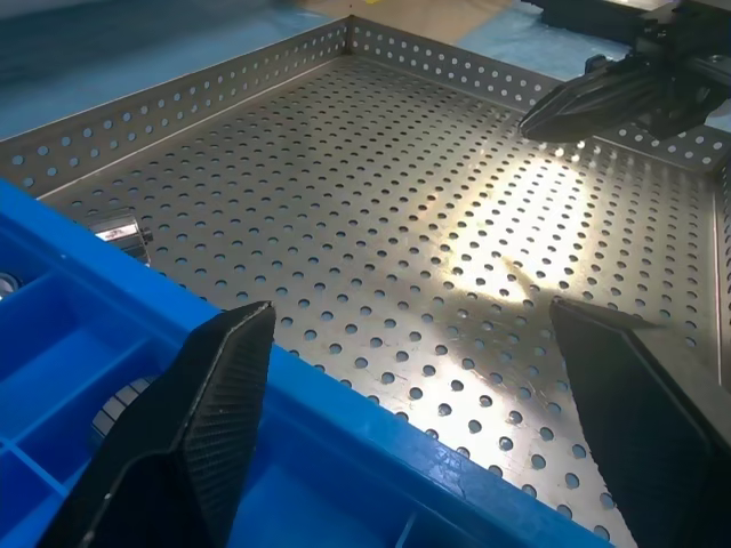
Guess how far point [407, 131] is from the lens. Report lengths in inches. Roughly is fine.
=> 15 inches
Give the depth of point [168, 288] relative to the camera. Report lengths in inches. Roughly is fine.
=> 6 inches
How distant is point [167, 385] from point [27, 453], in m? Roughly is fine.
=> 0.11 metres
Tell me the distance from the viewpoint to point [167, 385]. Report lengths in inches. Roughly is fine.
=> 3 inches
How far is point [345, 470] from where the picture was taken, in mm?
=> 139 millimetres
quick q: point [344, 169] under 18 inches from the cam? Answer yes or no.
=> yes
